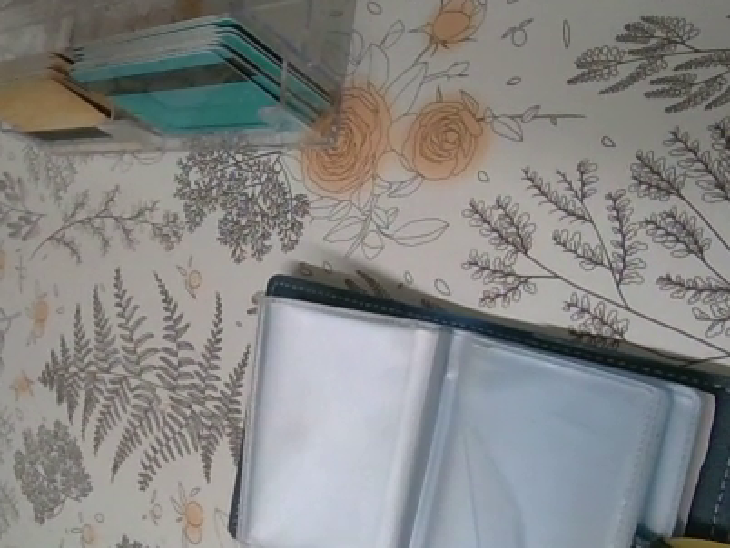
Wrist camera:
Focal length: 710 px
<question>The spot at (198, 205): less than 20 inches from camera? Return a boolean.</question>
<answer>true</answer>
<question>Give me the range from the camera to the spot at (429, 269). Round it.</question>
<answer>9 inches</answer>
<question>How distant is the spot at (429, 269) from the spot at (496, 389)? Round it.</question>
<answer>2 inches</answer>
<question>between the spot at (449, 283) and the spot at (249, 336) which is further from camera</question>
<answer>the spot at (249, 336)</answer>
